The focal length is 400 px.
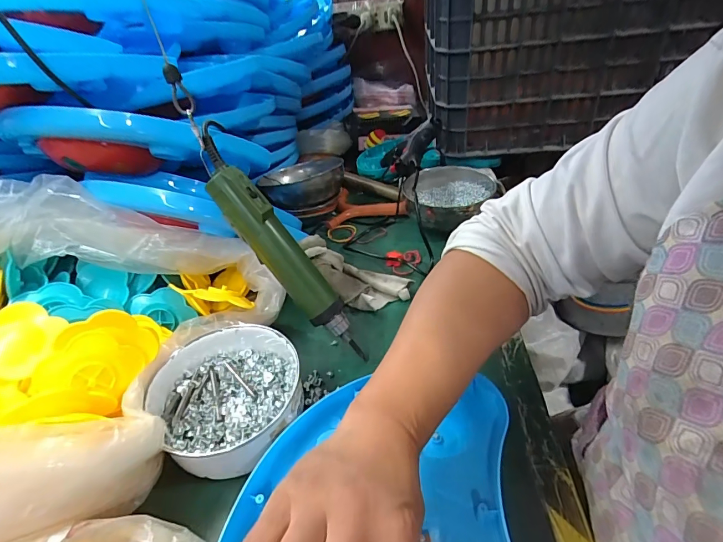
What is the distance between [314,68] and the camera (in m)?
0.735

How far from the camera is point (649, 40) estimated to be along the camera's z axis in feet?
1.827

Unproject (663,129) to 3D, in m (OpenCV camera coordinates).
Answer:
(0.173, -0.081, 0.229)

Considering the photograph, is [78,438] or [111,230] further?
[111,230]

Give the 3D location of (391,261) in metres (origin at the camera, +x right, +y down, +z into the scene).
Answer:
(0.043, -0.014, 0.569)

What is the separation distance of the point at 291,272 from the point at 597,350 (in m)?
0.644

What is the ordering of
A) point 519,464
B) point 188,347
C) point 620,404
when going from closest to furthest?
point 620,404, point 519,464, point 188,347

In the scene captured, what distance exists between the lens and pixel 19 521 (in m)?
0.243

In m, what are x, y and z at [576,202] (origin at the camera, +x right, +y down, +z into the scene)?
(0.149, -0.048, 0.277)

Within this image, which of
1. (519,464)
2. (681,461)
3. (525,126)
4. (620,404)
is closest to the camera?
(681,461)

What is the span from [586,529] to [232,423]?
306 millimetres

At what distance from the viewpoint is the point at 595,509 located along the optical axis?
282mm

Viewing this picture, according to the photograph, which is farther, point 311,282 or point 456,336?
point 311,282

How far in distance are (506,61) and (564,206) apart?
1.384 ft

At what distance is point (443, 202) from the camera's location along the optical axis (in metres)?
0.651

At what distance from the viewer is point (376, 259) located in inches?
22.85

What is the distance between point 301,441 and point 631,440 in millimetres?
237

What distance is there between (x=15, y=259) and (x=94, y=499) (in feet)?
0.954

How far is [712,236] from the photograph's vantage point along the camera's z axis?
19.8 centimetres

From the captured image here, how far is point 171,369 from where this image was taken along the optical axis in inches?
15.86

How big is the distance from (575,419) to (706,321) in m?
0.272

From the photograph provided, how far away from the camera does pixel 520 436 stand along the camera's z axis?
36.3cm
